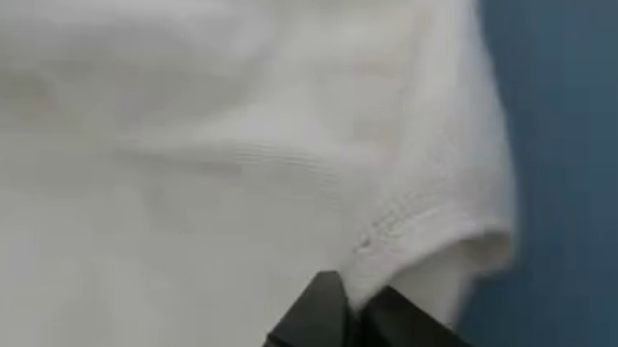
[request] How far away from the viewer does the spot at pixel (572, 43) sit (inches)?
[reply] 8.0
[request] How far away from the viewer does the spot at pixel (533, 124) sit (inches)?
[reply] 7.9
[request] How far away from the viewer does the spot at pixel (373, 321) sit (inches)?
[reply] 3.2
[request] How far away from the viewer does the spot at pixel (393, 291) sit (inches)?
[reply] 3.7
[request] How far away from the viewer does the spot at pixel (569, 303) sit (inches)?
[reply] 7.2
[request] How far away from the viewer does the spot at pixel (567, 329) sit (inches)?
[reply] 7.1
